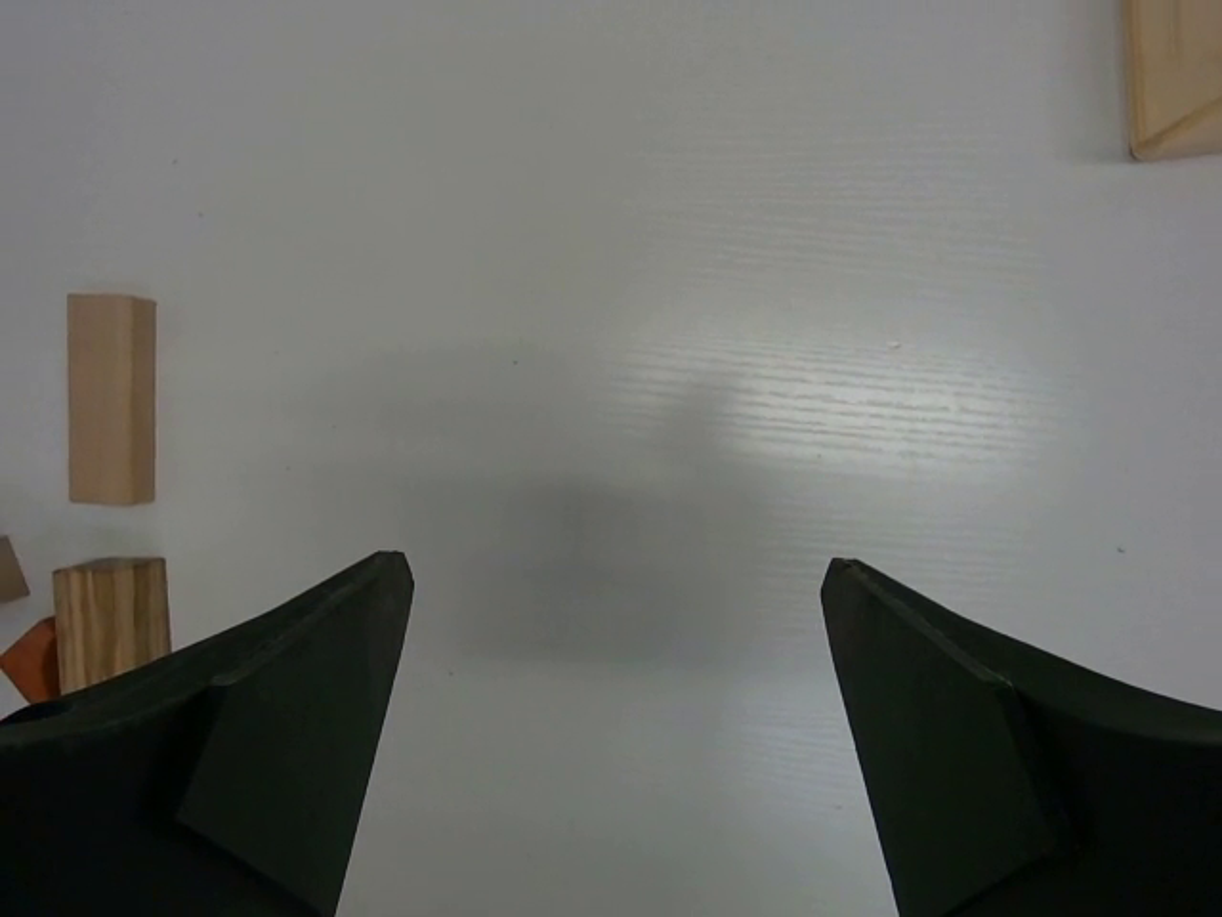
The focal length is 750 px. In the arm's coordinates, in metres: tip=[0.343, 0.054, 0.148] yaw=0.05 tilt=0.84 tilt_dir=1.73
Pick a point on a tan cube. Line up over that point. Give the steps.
Tan cube: at (111, 602)
Where the gripper would land: (661, 511)
Gap right in the image ≈ -0.227 m
Gap up in the image ≈ -0.038 m
Image right, in the arm's axes = (cos(yaw), sin(yaw)) = (cos(0.05), sin(0.05)) = (0.999, 0.050)
Image up, in the arm's axes = (-sin(yaw), cos(yaw)) = (-0.050, 0.999)
Move = gap right × image right + gap up × image up = -0.227 × (0.999, 0.050) + (-0.038) × (-0.050, 0.999) = (-0.225, -0.049) m
New position = tip + move = (0.343, 0.054) + (-0.225, -0.049) = (0.118, 0.005) m
Distance to move = √((-0.225)² + (-0.049)²) = 0.230 m
Already lined up (within 0.02 m)? 0.230 ≥ 0.02, so no
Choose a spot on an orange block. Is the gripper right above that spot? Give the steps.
Orange block: at (31, 660)
Where the gripper would land: (661, 511)
Gap right in the image ≈ -0.262 m
Gap up in the image ≈ -0.063 m
Image right, in the arm's axes = (cos(yaw), sin(yaw)) = (cos(0.05), sin(0.05)) = (0.999, 0.050)
Image up, in the arm's axes = (-sin(yaw), cos(yaw)) = (-0.050, 0.999)
Move = gap right × image right + gap up × image up = -0.262 × (0.999, 0.050) + (-0.063) × (-0.050, 0.999) = (-0.259, -0.076) m
New position = tip + move = (0.343, 0.054) + (-0.259, -0.076) = (0.084, -0.022) m
Distance to move = √((-0.259)² + (-0.076)²) = 0.270 m
Lined up (within 0.02 m)? 0.270 ≥ 0.02, so no
